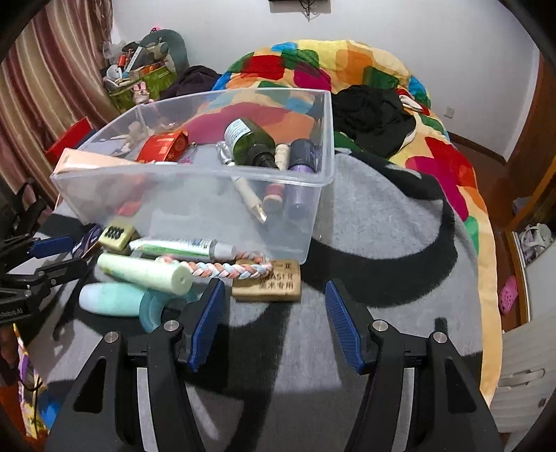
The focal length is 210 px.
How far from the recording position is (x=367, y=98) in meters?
0.492

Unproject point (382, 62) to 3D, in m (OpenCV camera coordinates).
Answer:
(0.397, -0.611, 0.522)

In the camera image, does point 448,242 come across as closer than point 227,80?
Yes

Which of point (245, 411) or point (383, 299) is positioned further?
point (383, 299)

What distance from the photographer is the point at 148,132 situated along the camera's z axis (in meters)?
0.248

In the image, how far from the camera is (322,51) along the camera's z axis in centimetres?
56.1

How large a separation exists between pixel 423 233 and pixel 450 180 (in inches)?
13.81

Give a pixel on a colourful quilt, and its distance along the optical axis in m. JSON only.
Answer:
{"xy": [348, 66], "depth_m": 0.559}

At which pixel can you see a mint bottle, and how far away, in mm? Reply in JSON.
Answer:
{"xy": [108, 299], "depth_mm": 108}

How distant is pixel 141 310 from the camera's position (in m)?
0.103

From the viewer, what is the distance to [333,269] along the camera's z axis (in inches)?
5.39

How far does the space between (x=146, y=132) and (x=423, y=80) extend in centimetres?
181.7

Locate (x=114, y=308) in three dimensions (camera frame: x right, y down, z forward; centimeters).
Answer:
(-10.4, 5.0, 10.5)

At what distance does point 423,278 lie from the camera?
0.409ft

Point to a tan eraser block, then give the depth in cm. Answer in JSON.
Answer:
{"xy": [268, 282], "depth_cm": 12.0}

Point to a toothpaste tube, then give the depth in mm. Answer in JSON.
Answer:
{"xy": [181, 247], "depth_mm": 131}

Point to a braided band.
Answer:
[222,268]

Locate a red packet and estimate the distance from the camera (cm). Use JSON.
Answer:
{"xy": [163, 148], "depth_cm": 21.6}

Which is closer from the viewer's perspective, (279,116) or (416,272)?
(416,272)

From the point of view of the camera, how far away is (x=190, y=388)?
0.088 meters

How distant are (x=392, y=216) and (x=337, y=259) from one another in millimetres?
66

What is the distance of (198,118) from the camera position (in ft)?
0.737

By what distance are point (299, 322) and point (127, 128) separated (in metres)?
0.297
